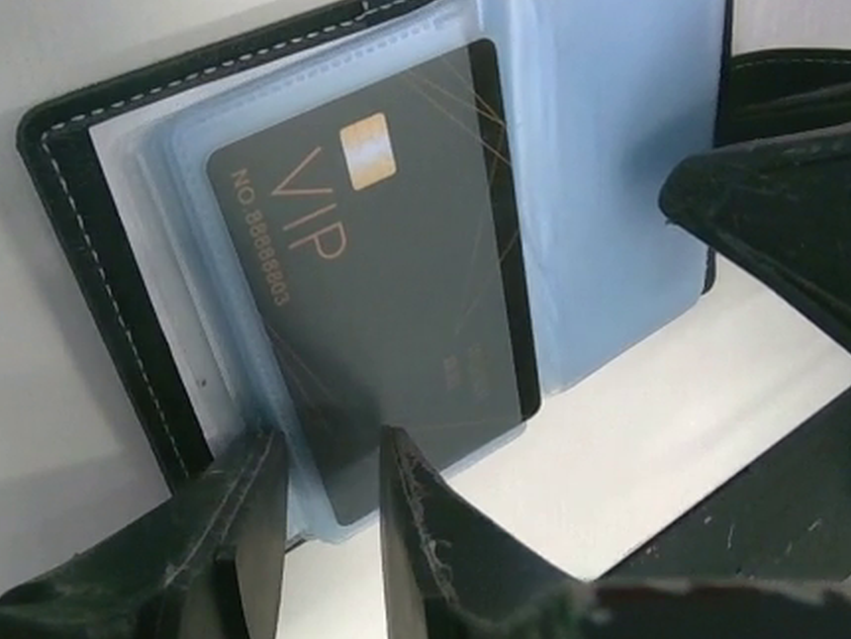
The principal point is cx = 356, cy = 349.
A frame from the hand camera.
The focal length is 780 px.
Tell me the x, y, z offset in cm from the gripper's fingertips to the dark card, along camera axes x right, y down, z forward.
(0.7, -4.1, -1.4)
